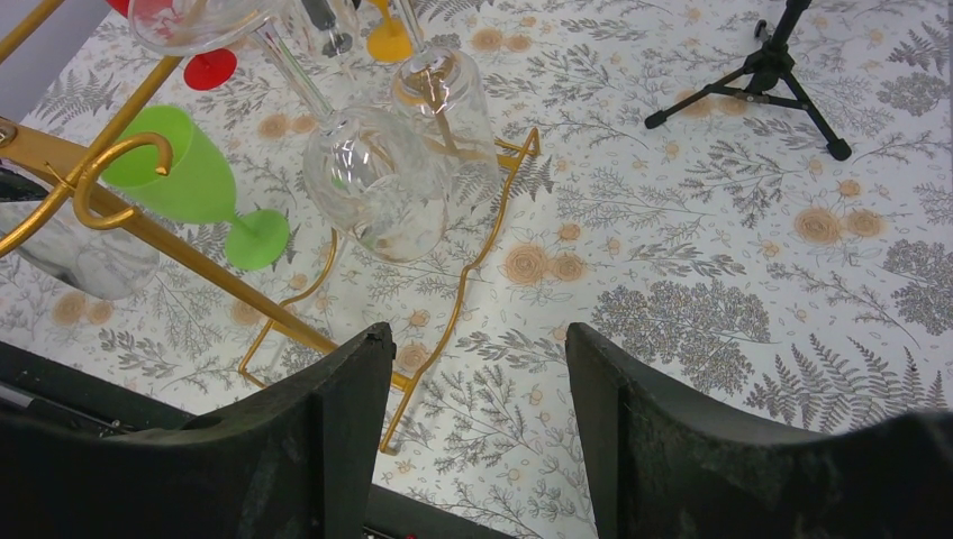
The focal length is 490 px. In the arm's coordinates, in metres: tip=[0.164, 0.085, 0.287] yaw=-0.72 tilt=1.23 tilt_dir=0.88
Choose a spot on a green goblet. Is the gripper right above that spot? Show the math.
Green goblet: at (190, 195)
Spot straight below the gripper: (512, 411)
Offset right in the image ≈ -0.256 m
Offset up in the image ≈ 0.163 m
Image right, in the arm's axes = (cos(yaw), sin(yaw)) = (cos(-0.72), sin(-0.72)) = (0.752, -0.659)
Image up, in the arm's axes = (-sin(yaw), cos(yaw)) = (0.659, 0.752)
Move = offset right · image right + offset up · image up = -0.256 · (0.752, -0.659) + 0.163 · (0.659, 0.752) = (-0.085, 0.291) m
Goal = tip + move = (0.164, 0.085) + (-0.085, 0.291) = (0.079, 0.376) m
Length of the move = √((-0.085)² + 0.291²) = 0.303 m
Lined up (within 0.02 m)? 0.303 ≥ 0.02, so no
